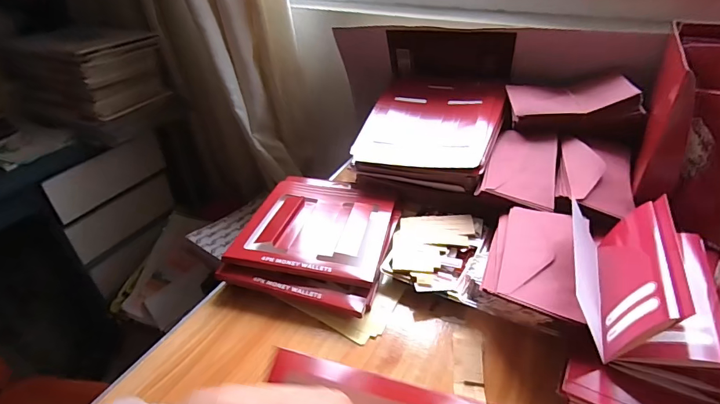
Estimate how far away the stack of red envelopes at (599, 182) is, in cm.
59.5
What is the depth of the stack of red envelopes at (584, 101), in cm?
68.3
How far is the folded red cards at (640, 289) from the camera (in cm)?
43.7
